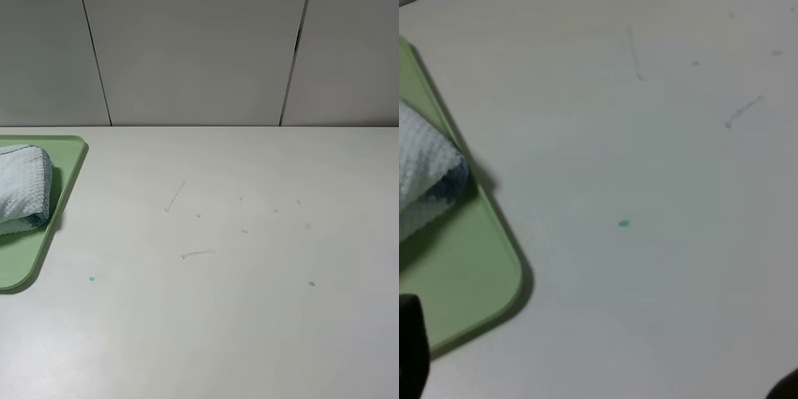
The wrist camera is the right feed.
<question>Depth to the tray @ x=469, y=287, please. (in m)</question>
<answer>0.319</answer>
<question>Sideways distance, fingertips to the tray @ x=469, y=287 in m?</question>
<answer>left by 0.111</answer>
